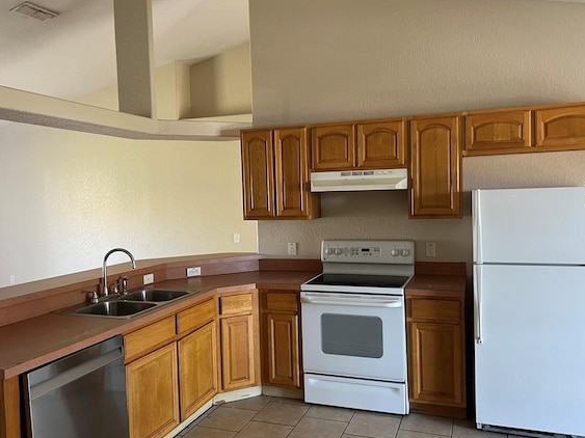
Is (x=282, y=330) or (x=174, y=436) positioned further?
(x=282, y=330)

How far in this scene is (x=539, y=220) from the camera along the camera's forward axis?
2759mm

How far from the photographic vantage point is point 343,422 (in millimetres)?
3145

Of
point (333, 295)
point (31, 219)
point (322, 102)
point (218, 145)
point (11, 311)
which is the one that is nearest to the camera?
point (11, 311)

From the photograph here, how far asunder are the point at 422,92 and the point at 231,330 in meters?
2.32

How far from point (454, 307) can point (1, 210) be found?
7.20 meters

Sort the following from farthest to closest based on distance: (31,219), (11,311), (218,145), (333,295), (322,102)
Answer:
(31,219) → (218,145) → (322,102) → (333,295) → (11,311)

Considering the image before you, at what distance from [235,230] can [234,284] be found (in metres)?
2.70

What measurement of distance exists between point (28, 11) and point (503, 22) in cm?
350

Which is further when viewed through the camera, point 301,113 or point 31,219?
point 31,219

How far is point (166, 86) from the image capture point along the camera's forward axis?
6.17 m

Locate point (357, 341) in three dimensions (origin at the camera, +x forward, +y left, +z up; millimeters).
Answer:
(3257, -454, -854)

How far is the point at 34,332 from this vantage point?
2.37m

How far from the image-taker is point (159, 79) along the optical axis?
6.20 m

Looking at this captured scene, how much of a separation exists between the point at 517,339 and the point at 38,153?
692 centimetres

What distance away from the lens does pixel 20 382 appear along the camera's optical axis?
1.92m

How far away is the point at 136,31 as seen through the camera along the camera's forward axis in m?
3.74

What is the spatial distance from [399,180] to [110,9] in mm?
2850

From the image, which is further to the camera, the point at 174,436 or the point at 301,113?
the point at 301,113

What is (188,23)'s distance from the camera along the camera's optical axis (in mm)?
5083

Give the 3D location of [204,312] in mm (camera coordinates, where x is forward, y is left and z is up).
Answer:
(3270, 610, -651)

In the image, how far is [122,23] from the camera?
3766 millimetres

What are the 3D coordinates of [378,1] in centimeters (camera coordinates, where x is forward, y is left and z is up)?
(374, -68, 171)
